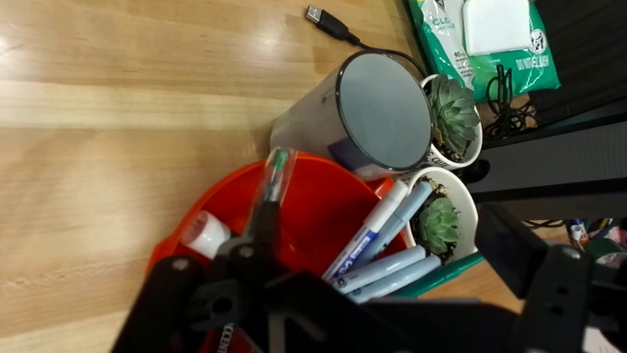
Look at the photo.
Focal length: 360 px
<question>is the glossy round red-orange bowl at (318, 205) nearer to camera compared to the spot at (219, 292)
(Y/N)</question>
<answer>N</answer>
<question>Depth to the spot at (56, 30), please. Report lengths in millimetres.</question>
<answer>Depth: 213mm.</answer>
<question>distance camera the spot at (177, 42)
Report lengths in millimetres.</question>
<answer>250mm or so.</answer>
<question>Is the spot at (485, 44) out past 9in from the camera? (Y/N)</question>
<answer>Y</answer>
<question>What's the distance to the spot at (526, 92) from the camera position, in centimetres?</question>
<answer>About 47.4cm.</answer>
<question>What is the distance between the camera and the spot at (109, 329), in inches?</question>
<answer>The depth is 7.7in.</answer>
